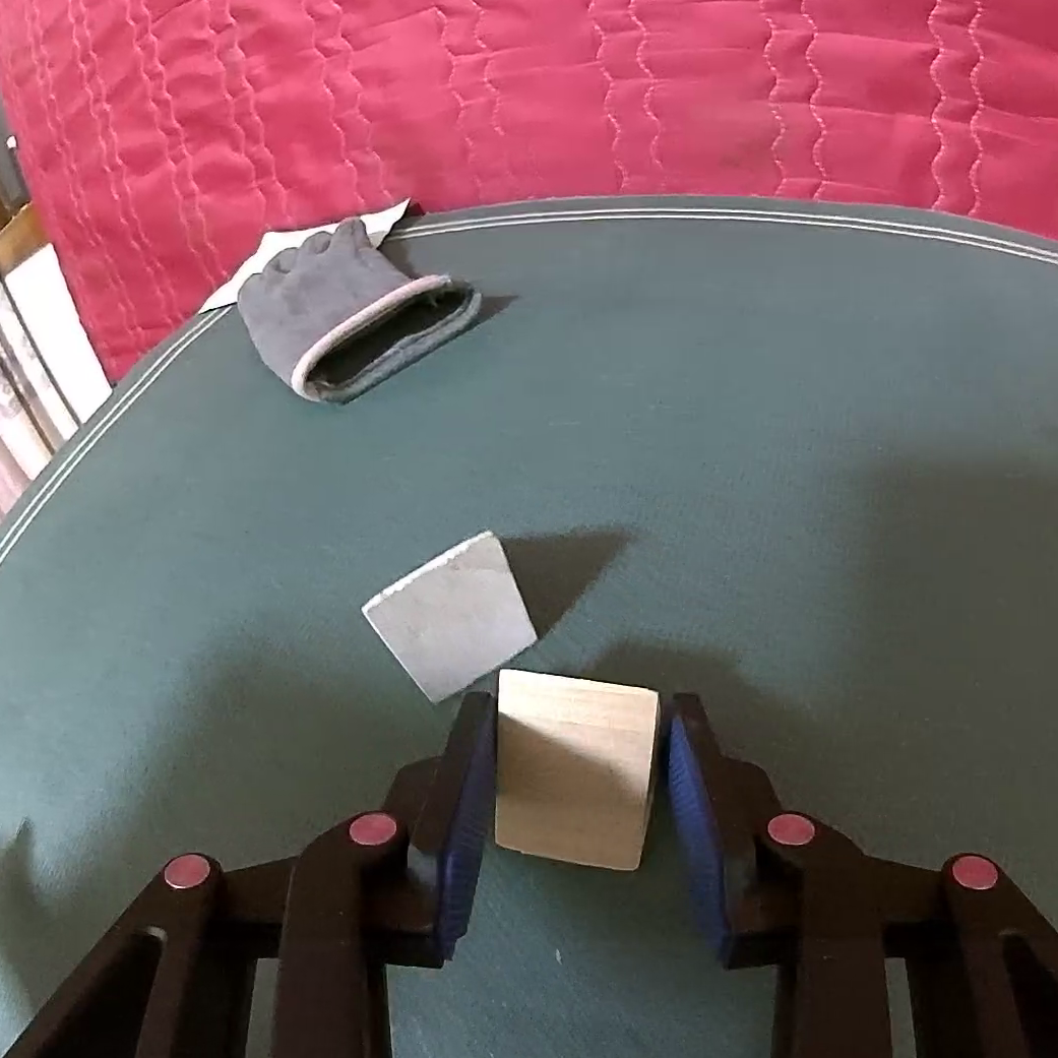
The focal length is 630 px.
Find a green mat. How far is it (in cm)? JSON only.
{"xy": [932, 520], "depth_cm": 15.4}
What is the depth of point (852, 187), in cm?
30.6
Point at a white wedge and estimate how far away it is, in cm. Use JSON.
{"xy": [454, 617], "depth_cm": 12.7}
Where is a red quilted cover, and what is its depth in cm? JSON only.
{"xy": [678, 33], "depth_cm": 26.9}
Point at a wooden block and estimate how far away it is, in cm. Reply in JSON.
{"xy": [576, 780], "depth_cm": 10.9}
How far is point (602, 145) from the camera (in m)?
0.334
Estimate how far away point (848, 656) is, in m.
0.133
